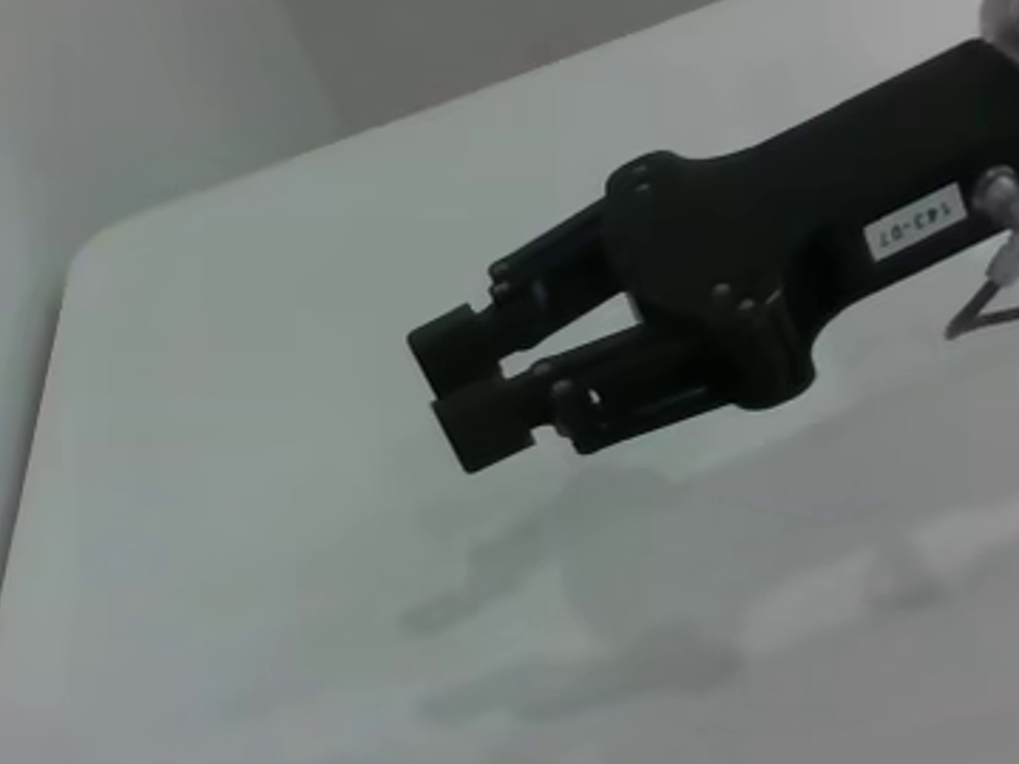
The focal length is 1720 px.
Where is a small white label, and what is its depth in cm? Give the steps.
Position in the image: (929, 217)
Edges: (870, 245), (961, 199)
Size in the image = sqrt((961 - 870)^2 + (245 - 199)^2) = 102 px
Real size ≈ 1.9 cm
Depth = focal length * real size / size in the image = 1720 * 1.9 / 102 = 32.0 cm
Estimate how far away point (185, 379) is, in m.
0.589
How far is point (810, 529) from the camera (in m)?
0.437
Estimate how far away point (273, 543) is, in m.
0.511
